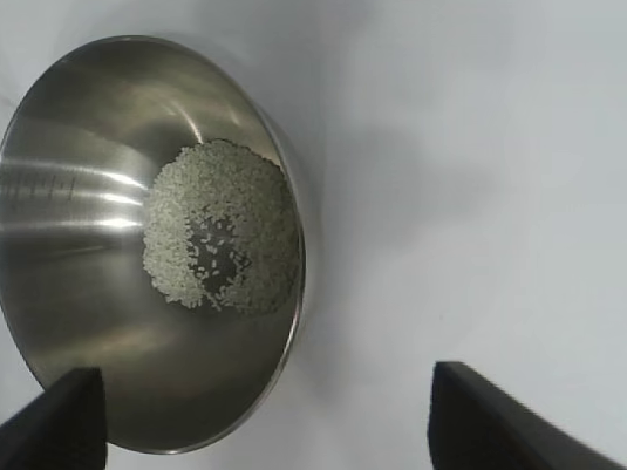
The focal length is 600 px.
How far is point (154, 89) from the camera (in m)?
0.308
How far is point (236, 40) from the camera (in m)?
0.339
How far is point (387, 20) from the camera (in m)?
0.304
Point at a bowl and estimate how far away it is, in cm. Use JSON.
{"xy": [113, 113], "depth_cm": 31.7}
